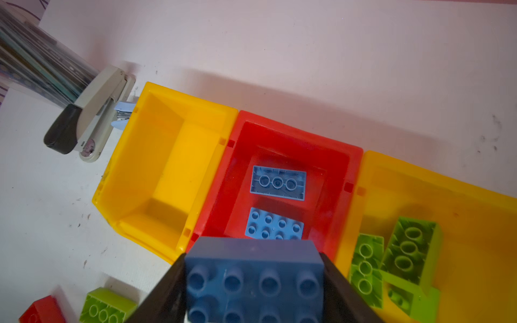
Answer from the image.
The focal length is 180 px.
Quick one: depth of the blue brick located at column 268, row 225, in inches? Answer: ~8.2 inches
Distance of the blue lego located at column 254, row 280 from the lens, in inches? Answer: ~2.9 inches
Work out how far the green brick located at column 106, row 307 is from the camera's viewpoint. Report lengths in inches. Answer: ~9.2 inches
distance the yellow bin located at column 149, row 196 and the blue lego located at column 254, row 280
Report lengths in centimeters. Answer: ~23.9 centimeters
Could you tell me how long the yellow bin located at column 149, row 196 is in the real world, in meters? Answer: ~0.184 meters
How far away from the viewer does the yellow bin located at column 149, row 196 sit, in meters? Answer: ~0.263 meters
